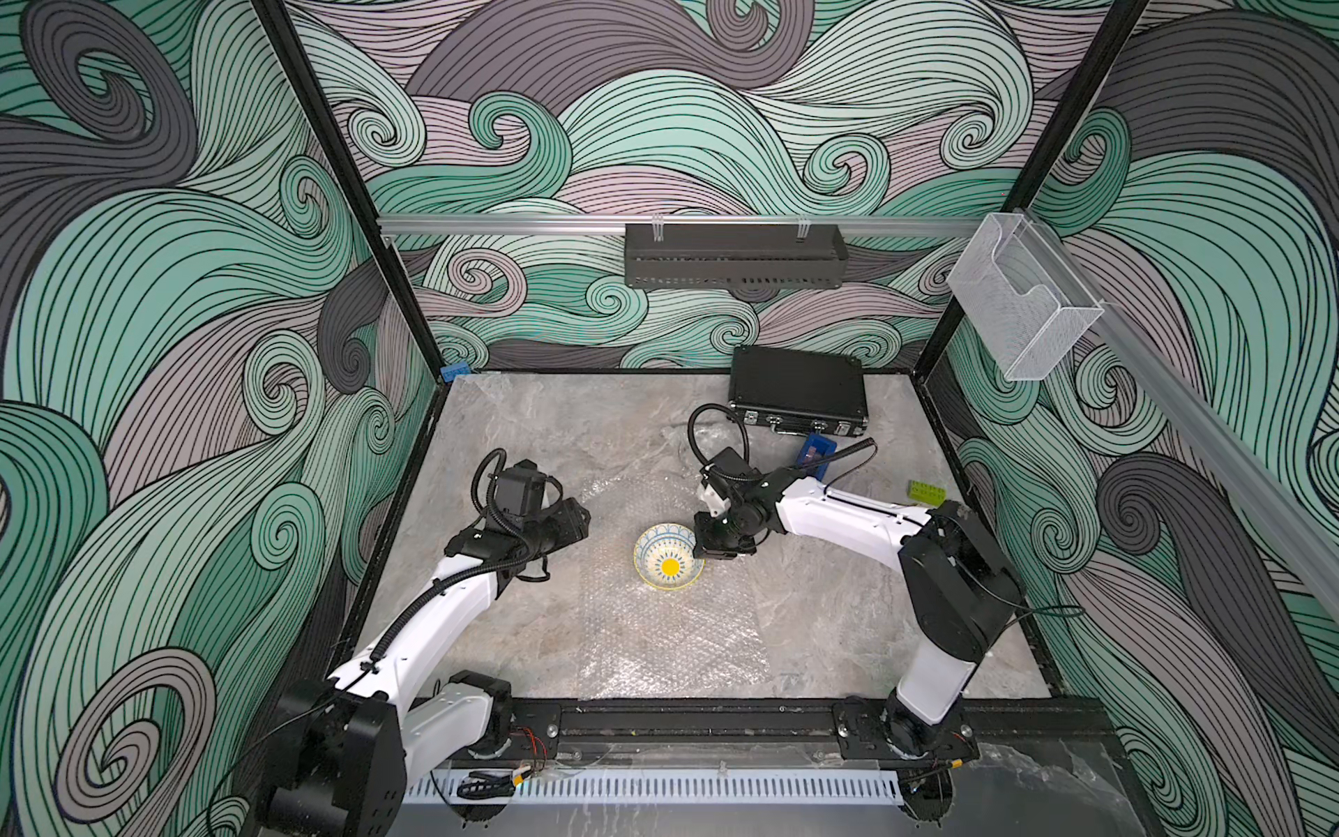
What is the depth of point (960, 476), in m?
1.11
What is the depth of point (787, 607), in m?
0.88
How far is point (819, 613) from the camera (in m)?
0.86
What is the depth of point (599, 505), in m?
1.00
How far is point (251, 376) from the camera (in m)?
0.70
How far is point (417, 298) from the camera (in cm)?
111.9
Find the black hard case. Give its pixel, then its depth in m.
(792, 387), 1.158 m
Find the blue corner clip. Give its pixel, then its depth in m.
(449, 373), 1.244 m
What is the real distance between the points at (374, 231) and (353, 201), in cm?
6.0
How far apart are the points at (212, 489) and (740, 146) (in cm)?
93.2
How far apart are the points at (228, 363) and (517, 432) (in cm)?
53.6
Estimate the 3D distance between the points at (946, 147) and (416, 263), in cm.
103.3
